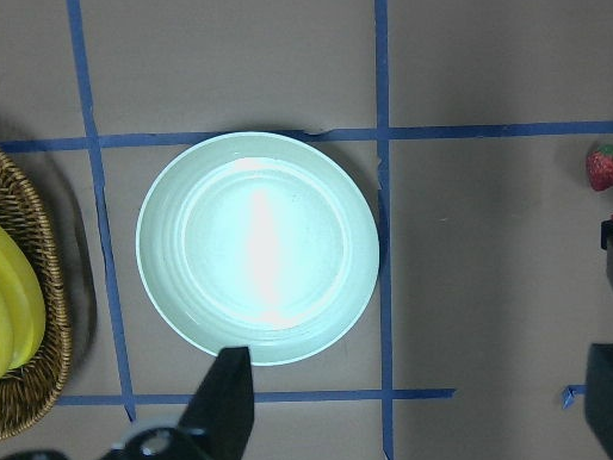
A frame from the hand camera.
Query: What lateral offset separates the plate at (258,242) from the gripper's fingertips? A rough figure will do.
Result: 12cm to the left
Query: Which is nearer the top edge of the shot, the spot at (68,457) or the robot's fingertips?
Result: the robot's fingertips
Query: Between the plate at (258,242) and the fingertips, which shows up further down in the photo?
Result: the fingertips
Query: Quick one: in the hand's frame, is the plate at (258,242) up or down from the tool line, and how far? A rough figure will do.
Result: 4cm down
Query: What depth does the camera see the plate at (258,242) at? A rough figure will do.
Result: 47cm
